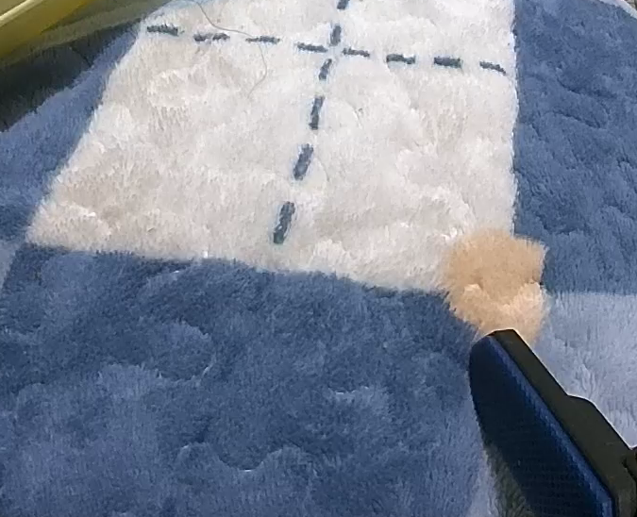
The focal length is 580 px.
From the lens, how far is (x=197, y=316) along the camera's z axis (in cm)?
12.8

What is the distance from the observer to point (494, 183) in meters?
0.16

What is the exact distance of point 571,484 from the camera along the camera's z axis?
0.09 metres

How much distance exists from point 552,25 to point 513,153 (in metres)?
0.07

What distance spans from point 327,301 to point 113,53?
0.09 meters

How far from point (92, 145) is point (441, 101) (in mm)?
104

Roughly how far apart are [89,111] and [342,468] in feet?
0.36

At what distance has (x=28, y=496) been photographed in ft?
0.33

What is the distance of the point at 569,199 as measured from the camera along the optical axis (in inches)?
6.60

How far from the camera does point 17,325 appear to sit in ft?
0.38

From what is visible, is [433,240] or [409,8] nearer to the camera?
[433,240]

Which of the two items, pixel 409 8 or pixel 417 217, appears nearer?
pixel 417 217

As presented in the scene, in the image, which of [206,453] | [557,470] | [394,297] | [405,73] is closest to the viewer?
[557,470]

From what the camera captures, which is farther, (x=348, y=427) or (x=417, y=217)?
(x=417, y=217)

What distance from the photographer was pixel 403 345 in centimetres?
13.6

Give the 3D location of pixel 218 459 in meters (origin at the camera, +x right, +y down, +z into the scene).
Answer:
(-0.019, 0.042, 0.115)

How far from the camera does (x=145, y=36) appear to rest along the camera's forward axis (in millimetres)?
161

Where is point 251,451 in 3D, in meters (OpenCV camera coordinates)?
(-0.013, 0.041, 0.118)

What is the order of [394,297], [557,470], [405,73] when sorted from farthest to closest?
[405,73] > [394,297] > [557,470]

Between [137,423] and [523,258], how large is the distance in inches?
4.19

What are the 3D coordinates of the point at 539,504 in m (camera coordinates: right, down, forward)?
(0.042, 0.046, 0.097)

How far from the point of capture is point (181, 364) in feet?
0.40

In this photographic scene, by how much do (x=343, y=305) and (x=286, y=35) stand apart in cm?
8.9
